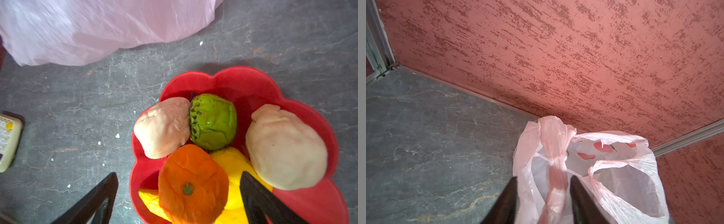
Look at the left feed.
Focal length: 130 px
(1) How far do the arm's fingertips sit from the red dish @ column 242, row 77? Roughly is fine.
Solution: 15 centimetres
(2) Side offset from my fingertips to the fake fruits @ column 213, row 122? Roughly is fine.
Solution: 5 centimetres right
(3) Is the closest approach of the TCP's axis to the orange @ column 193, row 193 within 5 centimetres?
Solution: Yes
(4) What's the depth of the orange @ column 193, row 193 in this frame? Roughly is fine.
Solution: 11 centimetres
